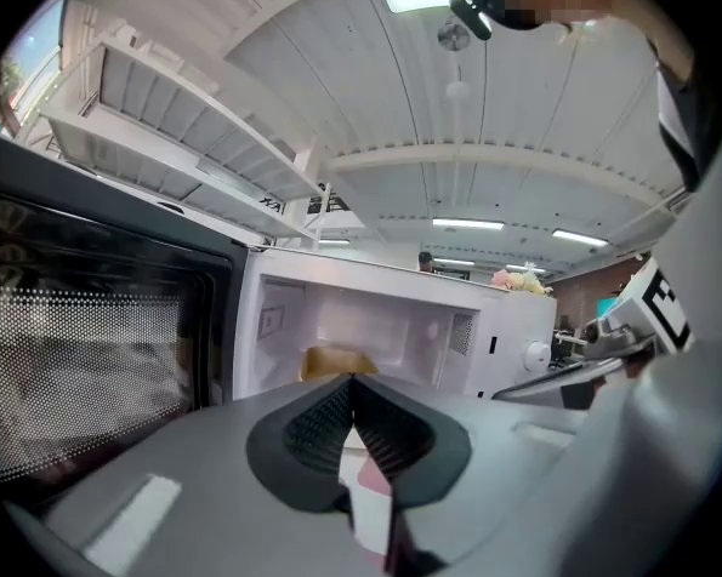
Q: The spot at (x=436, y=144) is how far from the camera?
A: About 1748mm.
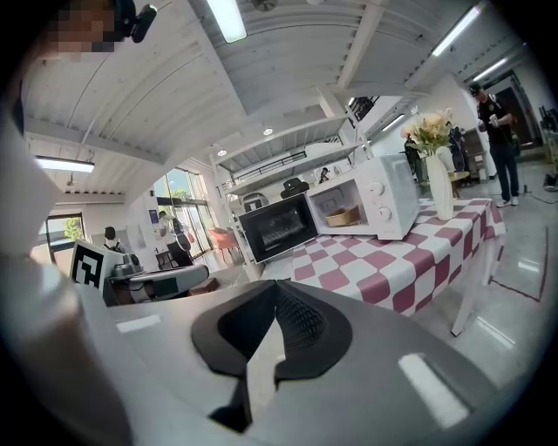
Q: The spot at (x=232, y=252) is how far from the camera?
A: About 3568mm.
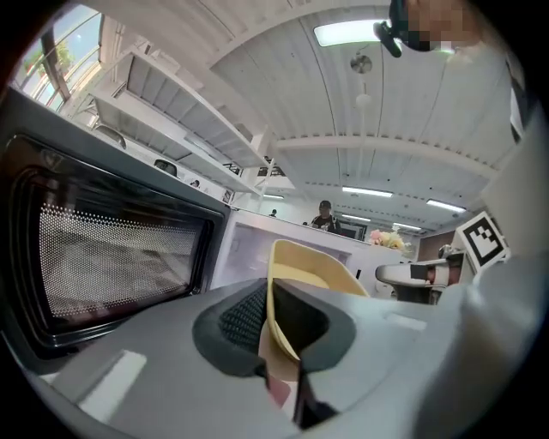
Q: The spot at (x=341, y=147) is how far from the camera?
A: About 1915mm.
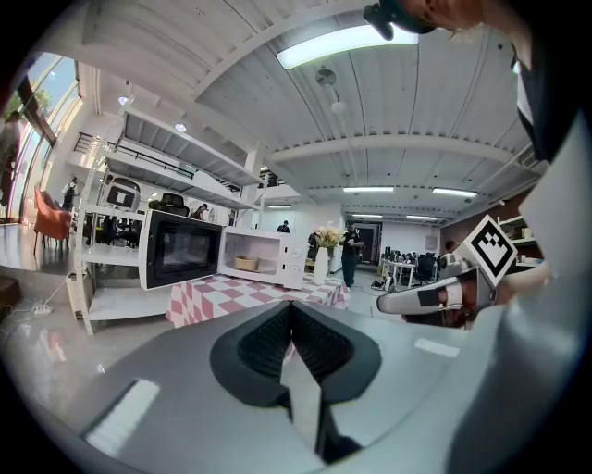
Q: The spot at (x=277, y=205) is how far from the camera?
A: About 5245mm.
